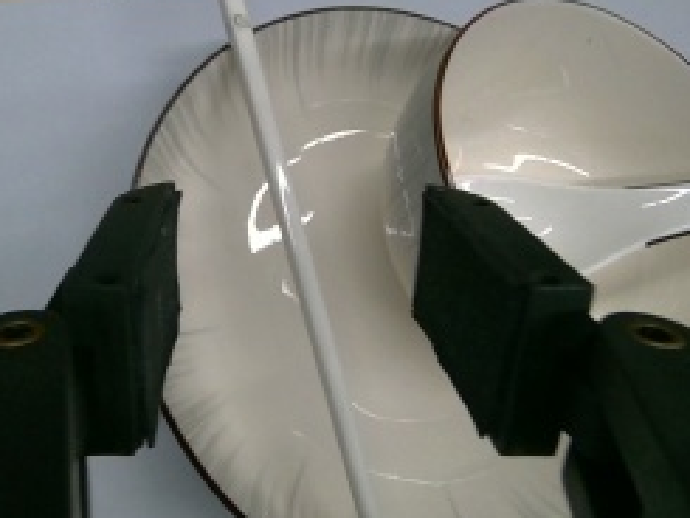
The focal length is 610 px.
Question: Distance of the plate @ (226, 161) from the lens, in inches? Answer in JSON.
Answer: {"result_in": 7}

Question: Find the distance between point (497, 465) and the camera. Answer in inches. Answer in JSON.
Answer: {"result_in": 8}

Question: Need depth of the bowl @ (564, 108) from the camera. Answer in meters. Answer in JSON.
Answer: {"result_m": 0.20}

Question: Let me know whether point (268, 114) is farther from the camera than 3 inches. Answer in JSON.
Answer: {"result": true}

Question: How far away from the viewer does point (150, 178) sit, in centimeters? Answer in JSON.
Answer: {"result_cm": 16}

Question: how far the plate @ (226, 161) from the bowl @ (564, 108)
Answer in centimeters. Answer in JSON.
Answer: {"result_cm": 11}

